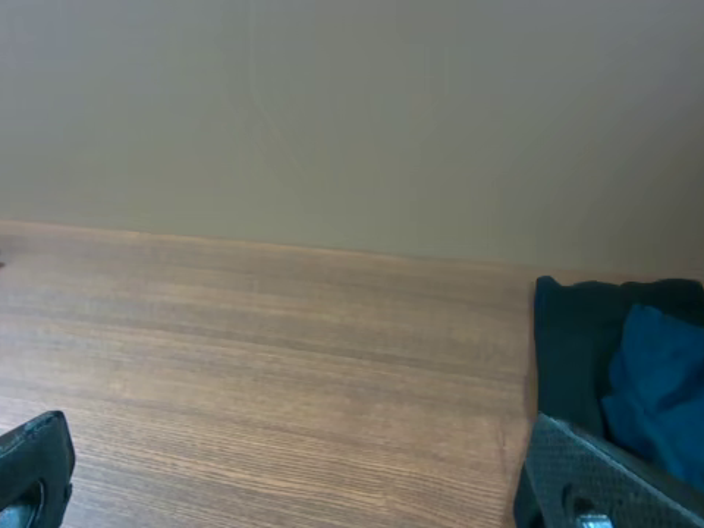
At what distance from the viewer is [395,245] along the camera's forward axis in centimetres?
62.8

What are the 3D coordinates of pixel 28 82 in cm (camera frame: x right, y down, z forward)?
(-42.0, -23.6, 57.8)

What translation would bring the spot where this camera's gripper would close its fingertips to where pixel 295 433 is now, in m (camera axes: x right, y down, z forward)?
(-0.033, 0.088, 0.247)

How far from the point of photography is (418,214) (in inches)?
23.80

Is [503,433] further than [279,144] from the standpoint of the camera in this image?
No

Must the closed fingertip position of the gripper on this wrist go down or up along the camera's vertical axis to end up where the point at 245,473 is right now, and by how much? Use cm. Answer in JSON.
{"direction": "down", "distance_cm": 10.3}

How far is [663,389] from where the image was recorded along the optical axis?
35.0 cm

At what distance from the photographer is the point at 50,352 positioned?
40.2 cm

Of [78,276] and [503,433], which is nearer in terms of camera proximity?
[503,433]

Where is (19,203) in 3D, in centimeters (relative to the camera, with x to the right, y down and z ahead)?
(-49.3, -9.0, 66.2)

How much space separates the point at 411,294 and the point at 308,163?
20.4 cm

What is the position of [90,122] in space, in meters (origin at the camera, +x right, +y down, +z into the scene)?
(-0.344, -0.186, 0.594)

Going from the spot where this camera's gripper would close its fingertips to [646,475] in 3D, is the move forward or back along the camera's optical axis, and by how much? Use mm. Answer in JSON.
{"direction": "back", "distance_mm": 24}

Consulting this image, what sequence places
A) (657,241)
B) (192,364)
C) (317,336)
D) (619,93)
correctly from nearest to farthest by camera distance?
(192,364) < (317,336) < (619,93) < (657,241)

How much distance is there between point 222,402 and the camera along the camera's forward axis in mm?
363

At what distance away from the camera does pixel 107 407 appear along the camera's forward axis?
34.9cm

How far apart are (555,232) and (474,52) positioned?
23.5cm

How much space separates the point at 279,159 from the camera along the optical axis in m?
0.591

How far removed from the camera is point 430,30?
0.508 meters

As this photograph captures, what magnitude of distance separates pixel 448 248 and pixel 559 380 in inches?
10.14

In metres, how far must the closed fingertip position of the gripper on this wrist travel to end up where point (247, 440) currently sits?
0.263

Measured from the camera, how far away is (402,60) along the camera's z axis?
52.5 cm

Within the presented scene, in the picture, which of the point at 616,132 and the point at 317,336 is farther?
the point at 616,132

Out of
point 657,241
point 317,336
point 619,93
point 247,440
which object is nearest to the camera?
point 247,440

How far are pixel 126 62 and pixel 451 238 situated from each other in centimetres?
45.5

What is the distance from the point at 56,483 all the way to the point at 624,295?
559 millimetres

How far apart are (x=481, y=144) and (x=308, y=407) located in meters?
0.361
